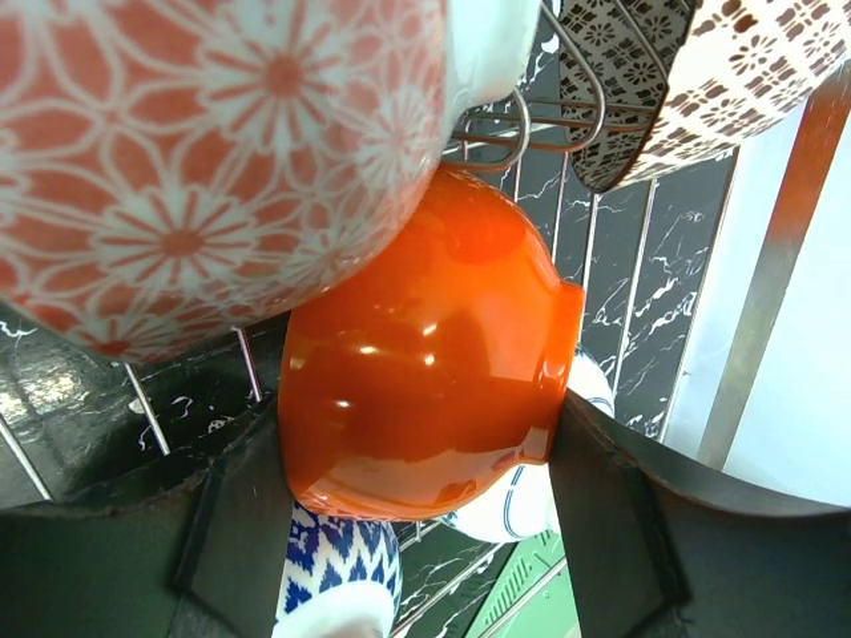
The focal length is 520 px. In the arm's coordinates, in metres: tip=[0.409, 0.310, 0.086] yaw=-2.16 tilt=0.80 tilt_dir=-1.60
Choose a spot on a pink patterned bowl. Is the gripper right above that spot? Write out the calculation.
Pink patterned bowl: pixel (297, 156)
Going straight down, the gripper lands at: (424, 392)
Offset right in the picture: about -0.056 m
Offset up in the picture: about 0.078 m
Picture right, in the arm's axes = (cos(yaw), sin(yaw)) = (cos(-2.16), sin(-2.16)) = (-0.556, -0.831)
Picture up, in the arm's axes = (-sin(yaw), cos(yaw)) = (0.831, -0.556)
Move = offset right * picture right + offset up * picture up = -0.056 * (-0.556, -0.831) + 0.078 * (0.831, -0.556) = (0.096, 0.003) m
Target = tip + move = (0.409, 0.310) + (0.096, 0.003) = (0.505, 0.313) m
Distance to move = sqrt(0.096^2 + 0.003^2) = 0.096 m
Lined up (within 0.02 m)? 0.096 >= 0.02, so no
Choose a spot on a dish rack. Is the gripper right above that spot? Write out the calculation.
Dish rack: pixel (507, 125)
Going straight down, the gripper lands at: (424, 392)
Offset right in the picture: about 0.107 m
Offset up in the picture: about 0.057 m
Picture right, in the arm's axes = (cos(yaw), sin(yaw)) = (cos(-2.16), sin(-2.16)) = (-0.556, -0.831)
Picture up, in the arm's axes = (-sin(yaw), cos(yaw)) = (0.831, -0.556)
Move = offset right * picture right + offset up * picture up = 0.107 * (-0.556, -0.831) + 0.057 * (0.831, -0.556) = (-0.012, -0.121) m
Target = tip + move = (0.409, 0.310) + (-0.012, -0.121) = (0.397, 0.189) m
Distance to move = sqrt((-0.012)^2 + (-0.121)^2) = 0.122 m
Lined up (within 0.02 m)? 0.122 >= 0.02, so no
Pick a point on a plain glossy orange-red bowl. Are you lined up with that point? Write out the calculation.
Plain glossy orange-red bowl: pixel (423, 372)
Going straight down, the gripper lands at: (424, 392)
Offset right in the picture: about -0.020 m
Offset up in the picture: about 0.026 m
Picture right, in the arm's axes = (cos(yaw), sin(yaw)) = (cos(-2.16), sin(-2.16)) = (-0.556, -0.831)
Picture up, in the arm's axes = (-sin(yaw), cos(yaw)) = (0.831, -0.556)
Move = offset right * picture right + offset up * picture up = -0.020 * (-0.556, -0.831) + 0.026 * (0.831, -0.556) = (0.033, 0.002) m
Target = tip + move = (0.409, 0.310) + (0.033, 0.002) = (0.442, 0.312) m
Distance to move = sqrt(0.033^2 + 0.002^2) = 0.033 m
Lined up (within 0.02 m)? 0.033 >= 0.02, so no
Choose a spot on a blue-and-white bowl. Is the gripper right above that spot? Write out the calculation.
Blue-and-white bowl: pixel (341, 584)
Going straight down, the gripper lands at: (424, 392)
Offset right in the picture: about -0.031 m
Offset up in the picture: about -0.062 m
Picture right, in the arm's axes = (cos(yaw), sin(yaw)) = (cos(-2.16), sin(-2.16)) = (-0.556, -0.831)
Picture up, in the arm's axes = (-sin(yaw), cos(yaw)) = (0.831, -0.556)
Move = offset right * picture right + offset up * picture up = -0.031 * (-0.556, -0.831) + (-0.062) * (0.831, -0.556) = (-0.034, 0.060) m
Target = tip + move = (0.409, 0.310) + (-0.034, 0.060) = (0.375, 0.370) m
Distance to move = sqrt((-0.034)^2 + 0.060^2) = 0.069 m
Lined up (within 0.02 m)? 0.069 >= 0.02, so no
